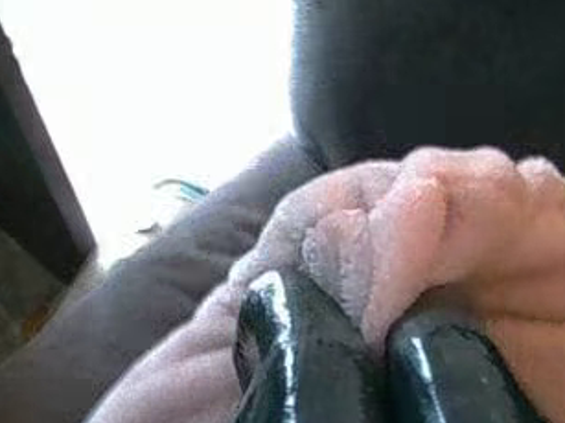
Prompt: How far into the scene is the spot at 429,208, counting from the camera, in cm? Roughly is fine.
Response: 9 centimeters

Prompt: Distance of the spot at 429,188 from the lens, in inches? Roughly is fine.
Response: 4 inches

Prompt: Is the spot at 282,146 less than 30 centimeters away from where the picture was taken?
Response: no

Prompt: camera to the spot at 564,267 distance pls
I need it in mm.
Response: 109 millimeters

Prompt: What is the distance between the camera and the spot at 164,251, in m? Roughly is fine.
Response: 0.53 meters

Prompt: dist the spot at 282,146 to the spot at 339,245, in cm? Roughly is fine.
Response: 51 centimeters

